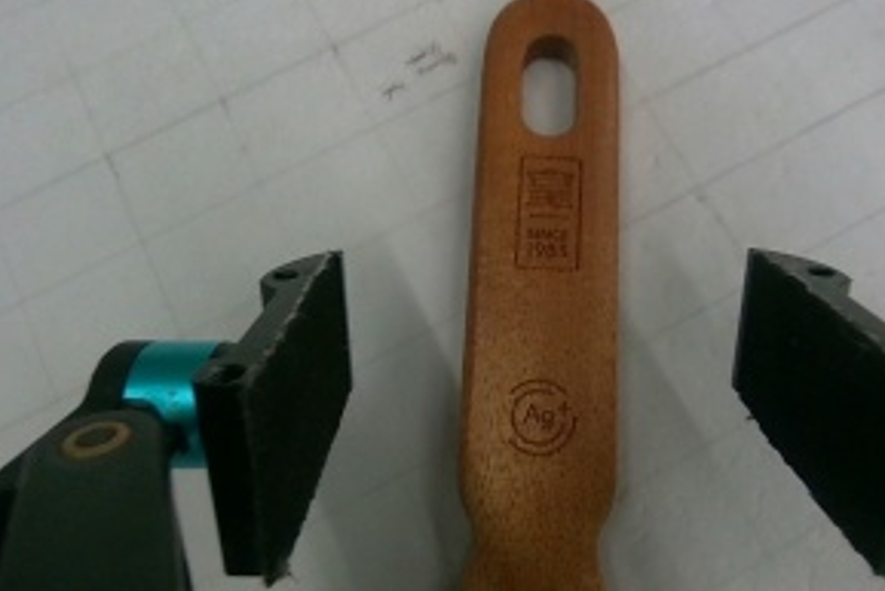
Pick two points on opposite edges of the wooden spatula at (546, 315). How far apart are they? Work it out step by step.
Actual size ≈ 2.4 cm
Opposite edges: (466, 315), (617, 315)
Size in the image = 617 - 466 = 151 px
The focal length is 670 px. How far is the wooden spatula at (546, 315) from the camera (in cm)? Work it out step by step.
Depth = focal length × actual size / size in the image = 670 × 2.4 / 151 = 10.6 cm
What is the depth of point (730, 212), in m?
0.120
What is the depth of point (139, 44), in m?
0.131
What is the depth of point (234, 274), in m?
0.120
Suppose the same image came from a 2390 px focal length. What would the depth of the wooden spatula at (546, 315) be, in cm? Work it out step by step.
Depth = focal length × actual size / size in the image = 2390 × 2.4 / 151 = 38.0 cm
